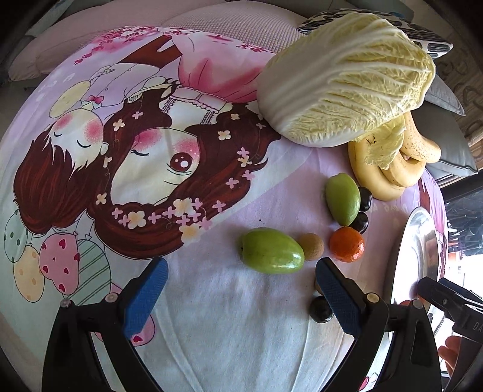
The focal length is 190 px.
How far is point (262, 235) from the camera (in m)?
0.136
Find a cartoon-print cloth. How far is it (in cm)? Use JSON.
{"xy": [211, 317], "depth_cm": 13.3}
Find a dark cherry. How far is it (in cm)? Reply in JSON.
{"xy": [321, 310], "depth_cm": 14.3}
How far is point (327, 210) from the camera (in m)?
0.182
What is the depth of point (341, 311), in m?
0.071
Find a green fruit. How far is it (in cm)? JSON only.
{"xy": [272, 255], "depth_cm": 13.1}
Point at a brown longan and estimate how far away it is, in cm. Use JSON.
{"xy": [311, 246], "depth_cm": 15.0}
